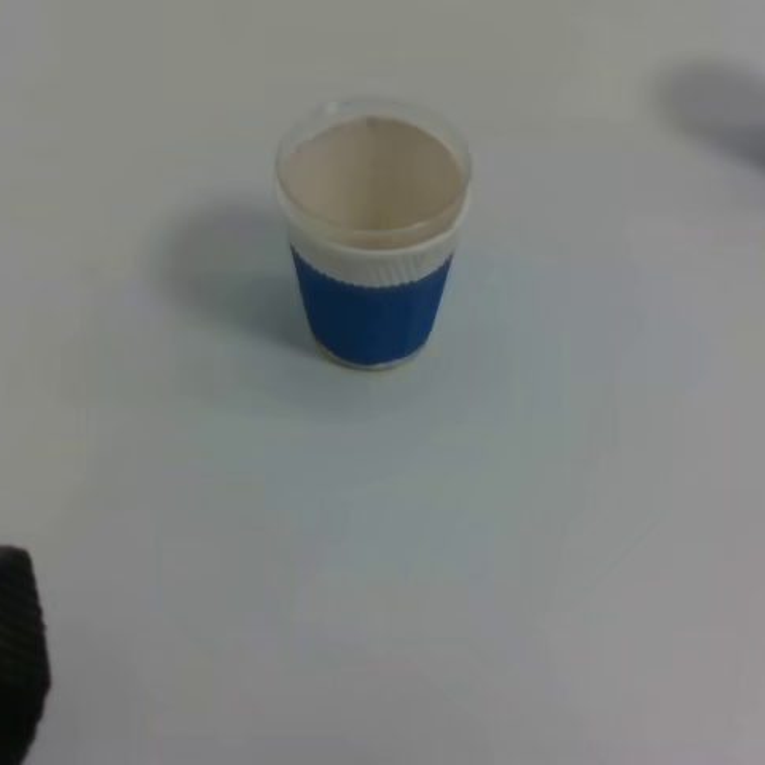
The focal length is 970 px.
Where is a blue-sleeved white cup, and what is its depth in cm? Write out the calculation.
Location: (375, 171)
Edges: (352, 366), (380, 101)
Size in the image = √((380 - 352)² + (366 - 101)²) = 266 px
Actual size ≈ 11.1 cm
Distance from the camera = focal length · actual size / size in the image = 970 · 11.1 / 266 = 40.5 cm
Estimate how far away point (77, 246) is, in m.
0.47
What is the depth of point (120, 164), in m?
0.51
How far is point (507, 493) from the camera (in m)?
0.39
